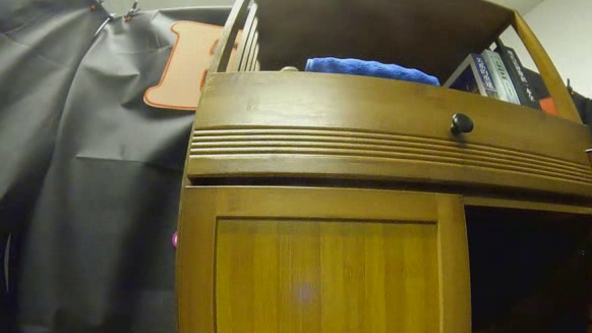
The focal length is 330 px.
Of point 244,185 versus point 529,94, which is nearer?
point 244,185

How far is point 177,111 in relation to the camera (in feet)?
2.37

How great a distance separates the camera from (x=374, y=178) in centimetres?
30.0

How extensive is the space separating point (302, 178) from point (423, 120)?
155 millimetres

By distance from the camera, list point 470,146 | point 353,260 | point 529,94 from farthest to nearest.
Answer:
1. point 529,94
2. point 470,146
3. point 353,260

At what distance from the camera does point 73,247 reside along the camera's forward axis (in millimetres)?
501

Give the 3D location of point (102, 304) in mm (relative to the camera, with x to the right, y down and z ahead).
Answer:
(-387, 266, 495)

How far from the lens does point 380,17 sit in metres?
0.66

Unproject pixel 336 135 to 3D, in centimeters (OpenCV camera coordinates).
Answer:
(3.9, -3.5, 32.1)

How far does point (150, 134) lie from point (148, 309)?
414 millimetres

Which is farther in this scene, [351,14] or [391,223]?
[351,14]

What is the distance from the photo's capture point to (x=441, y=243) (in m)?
0.27

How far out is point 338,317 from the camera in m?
0.24

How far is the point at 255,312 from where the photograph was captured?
9.49 inches

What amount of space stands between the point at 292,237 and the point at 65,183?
1.733ft

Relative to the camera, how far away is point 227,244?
0.27 meters

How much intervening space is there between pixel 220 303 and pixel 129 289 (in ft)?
1.40

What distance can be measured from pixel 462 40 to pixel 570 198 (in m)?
0.54

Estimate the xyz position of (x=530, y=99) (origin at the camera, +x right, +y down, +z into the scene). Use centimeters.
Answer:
(42.2, -17.7, 49.1)

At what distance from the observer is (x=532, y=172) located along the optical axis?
317 millimetres

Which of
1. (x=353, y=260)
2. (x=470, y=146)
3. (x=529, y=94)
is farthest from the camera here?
(x=529, y=94)

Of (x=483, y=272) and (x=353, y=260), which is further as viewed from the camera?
(x=483, y=272)

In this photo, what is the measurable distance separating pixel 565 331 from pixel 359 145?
1.572 ft
